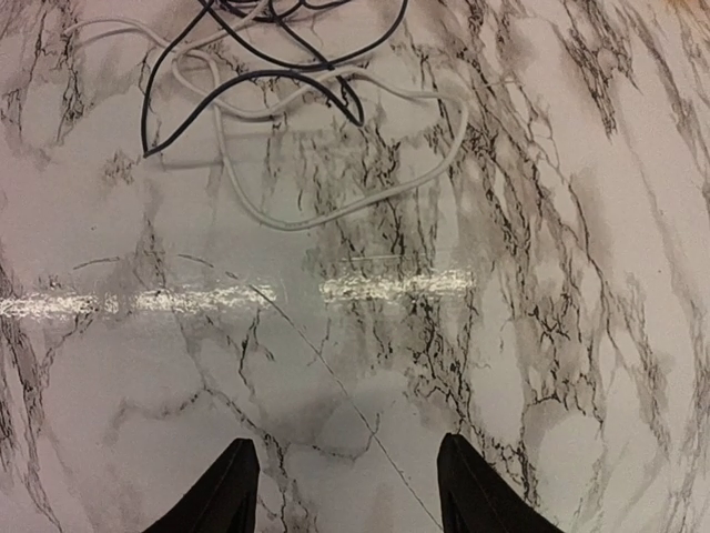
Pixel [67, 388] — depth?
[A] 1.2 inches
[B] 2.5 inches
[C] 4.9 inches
C
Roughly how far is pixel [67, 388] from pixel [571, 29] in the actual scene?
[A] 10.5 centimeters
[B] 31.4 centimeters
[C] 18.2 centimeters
B
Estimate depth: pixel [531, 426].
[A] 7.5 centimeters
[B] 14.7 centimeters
B
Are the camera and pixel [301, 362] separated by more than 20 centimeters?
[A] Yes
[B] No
B
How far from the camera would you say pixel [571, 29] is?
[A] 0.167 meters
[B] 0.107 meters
A
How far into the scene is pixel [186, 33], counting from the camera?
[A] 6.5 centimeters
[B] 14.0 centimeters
B
